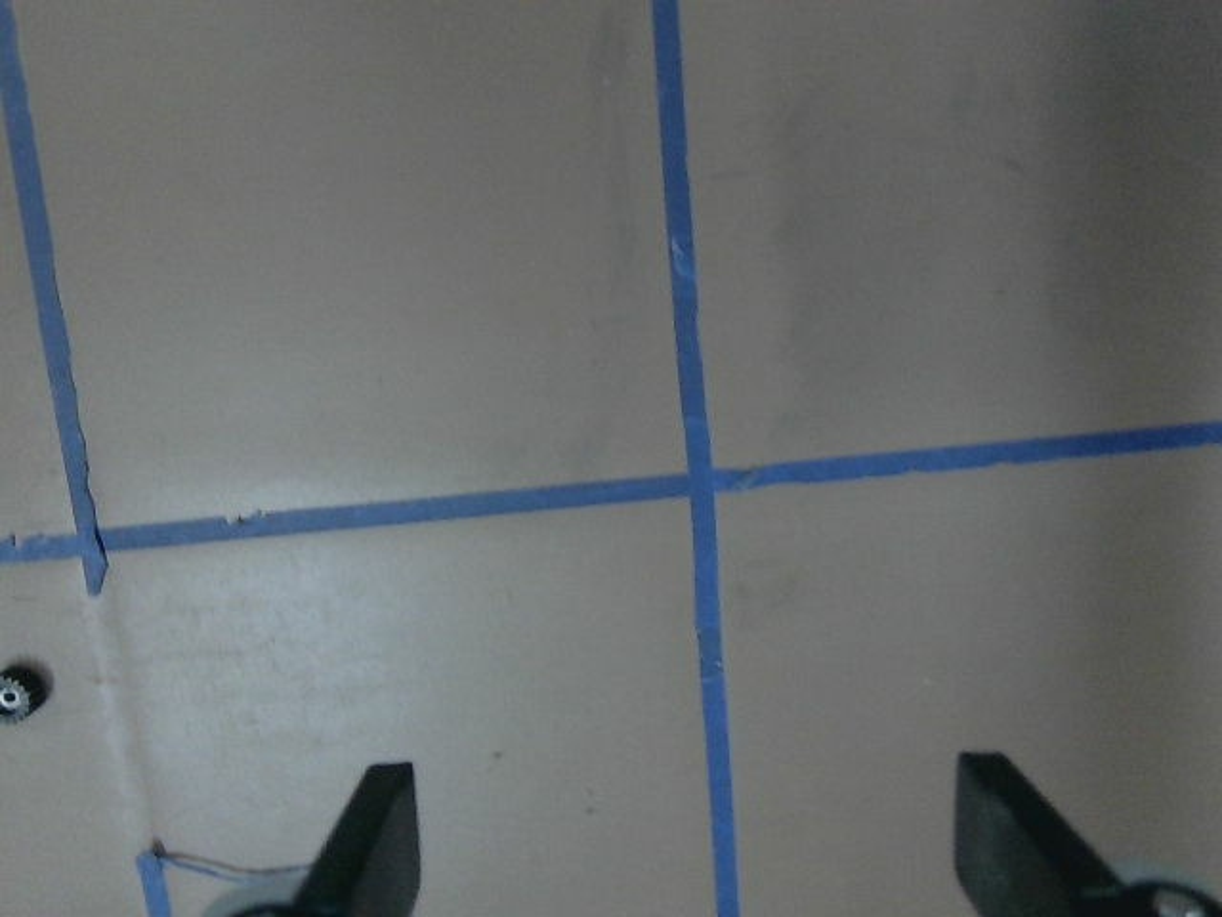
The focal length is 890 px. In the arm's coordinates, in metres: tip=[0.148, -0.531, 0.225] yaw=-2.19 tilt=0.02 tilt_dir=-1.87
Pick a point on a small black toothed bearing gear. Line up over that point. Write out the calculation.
Small black toothed bearing gear: at (23, 688)
Spot straight below the gripper: (634, 548)
Error right in the image ≈ -0.252 m
Error up in the image ≈ -0.051 m
Image right, in the arm's axes = (cos(yaw), sin(yaw)) = (cos(-2.19), sin(-2.19)) = (-0.580, -0.814)
Image up, in the arm's axes = (-sin(yaw), cos(yaw)) = (0.814, -0.580)
Move = error right · image right + error up · image up = -0.252 · (-0.580, -0.814) + (-0.051) · (0.814, -0.580) = (0.105, 0.235) m
Goal = tip + move = (0.148, -0.531) + (0.105, 0.235) = (0.253, -0.296) m
Distance to move = √(0.105² + 0.235²) = 0.257 m
Already lined up (within 0.02 m)? 0.257 ≥ 0.02, so no
